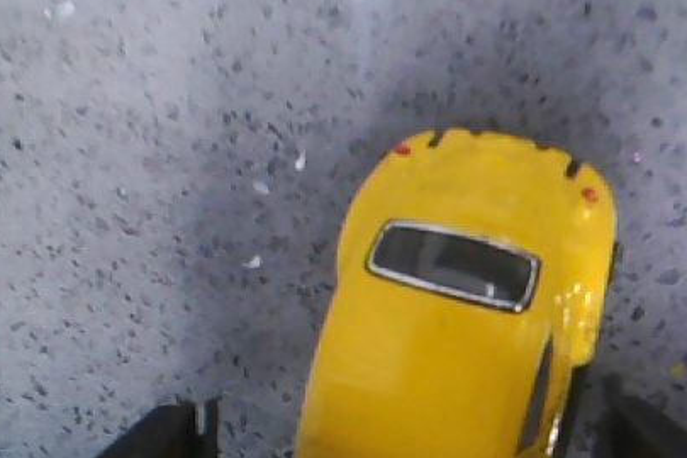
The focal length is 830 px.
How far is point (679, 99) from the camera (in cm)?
14.4
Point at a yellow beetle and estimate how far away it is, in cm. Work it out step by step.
Pixel: (477, 240)
Edges: (307, 384), (557, 440)
Size in the image = √((557 - 307)² + (440 - 384)²) = 256 px
Real size ≈ 4.1 cm
Depth = focal length × real size / size in the image = 830 × 4.1 / 256 = 13.3 cm
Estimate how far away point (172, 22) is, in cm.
17.4
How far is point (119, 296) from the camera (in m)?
0.185
